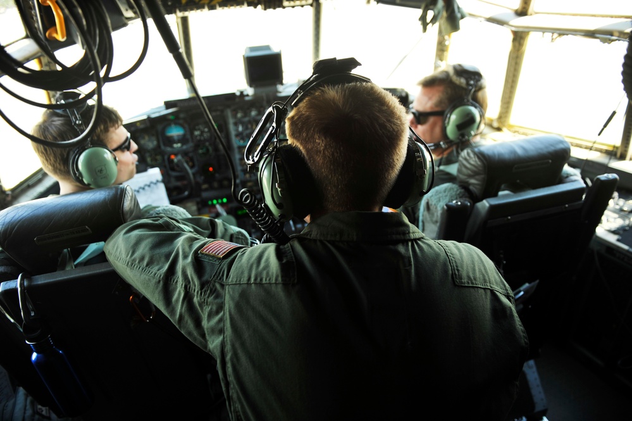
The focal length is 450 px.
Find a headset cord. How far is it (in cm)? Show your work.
Location: (262, 218)
Edges: (240, 191), (284, 244)
Size in pixels = √((284 - 240)² + (244 - 191)²) = 69 px
Real size ≈ 10.6 cm
Distance from the camera = focal length × real size / size in pixels = 450 × 10.6 / 69 = 69.1 cm
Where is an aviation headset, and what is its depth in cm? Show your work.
Location: (293, 164)
Edges: (245, 149), (433, 164)
Size in pixels = √((433 - 245)² + (164 - 149)²) = 189 px
Real size ≈ 24.8 cm
Distance from the camera = focal length × real size / size in pixels = 450 × 24.8 / 189 = 59.0 cm
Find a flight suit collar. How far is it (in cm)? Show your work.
Location: (361, 227)
Edges: (303, 230), (415, 227)
Size in pixels = √((415 - 303)² + (230 - 227)²) = 112 px
Real size ≈ 12.8 cm
Distance from the camera = focal length × real size / size in pixels = 450 × 12.8 / 112 = 51.4 cm
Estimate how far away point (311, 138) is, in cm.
53.5
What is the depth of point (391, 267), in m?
0.486
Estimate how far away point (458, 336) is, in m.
0.485
